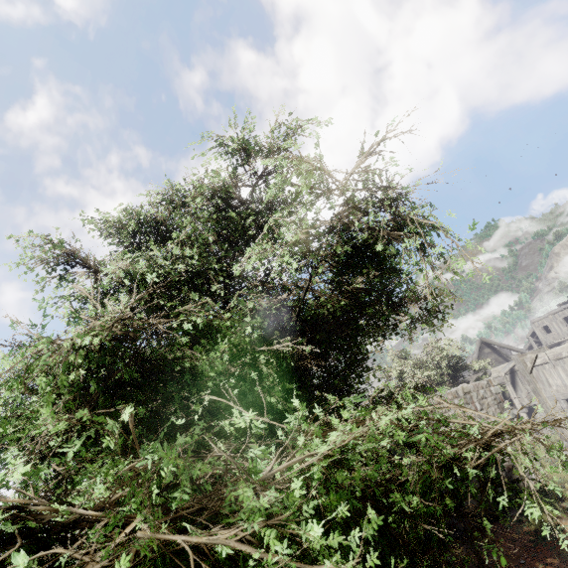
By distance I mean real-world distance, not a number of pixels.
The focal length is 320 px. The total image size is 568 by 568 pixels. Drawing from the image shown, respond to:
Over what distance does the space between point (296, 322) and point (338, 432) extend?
153 inches

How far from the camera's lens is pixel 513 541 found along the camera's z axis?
1061 cm

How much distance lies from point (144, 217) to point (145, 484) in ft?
19.6

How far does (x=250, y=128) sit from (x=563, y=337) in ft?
144

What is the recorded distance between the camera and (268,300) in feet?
16.5

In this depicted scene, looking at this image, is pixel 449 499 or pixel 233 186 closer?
pixel 449 499

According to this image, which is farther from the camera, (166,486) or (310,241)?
(310,241)

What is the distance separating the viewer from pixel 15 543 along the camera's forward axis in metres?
1.72

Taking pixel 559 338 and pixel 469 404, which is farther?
pixel 559 338

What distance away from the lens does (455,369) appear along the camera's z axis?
23665mm

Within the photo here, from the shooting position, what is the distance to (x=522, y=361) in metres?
14.1

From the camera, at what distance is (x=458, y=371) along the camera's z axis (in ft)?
76.8

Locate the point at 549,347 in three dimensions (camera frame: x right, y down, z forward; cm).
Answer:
(3043, 708, 3632)

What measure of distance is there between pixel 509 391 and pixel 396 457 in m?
25.0

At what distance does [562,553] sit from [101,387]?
533 inches

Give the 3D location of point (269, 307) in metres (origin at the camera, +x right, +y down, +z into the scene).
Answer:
(-0.22, 0.34, 4.94)

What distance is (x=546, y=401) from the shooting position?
13393 mm

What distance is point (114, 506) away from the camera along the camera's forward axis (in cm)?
164

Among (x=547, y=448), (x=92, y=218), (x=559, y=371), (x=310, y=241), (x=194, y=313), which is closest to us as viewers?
(x=547, y=448)

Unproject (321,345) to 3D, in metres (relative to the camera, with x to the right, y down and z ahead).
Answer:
(0.66, 1.06, 5.71)

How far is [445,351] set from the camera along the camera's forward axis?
2267cm

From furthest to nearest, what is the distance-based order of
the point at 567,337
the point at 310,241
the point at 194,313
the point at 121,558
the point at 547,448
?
the point at 567,337, the point at 310,241, the point at 194,313, the point at 547,448, the point at 121,558

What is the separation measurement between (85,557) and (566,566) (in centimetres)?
1319
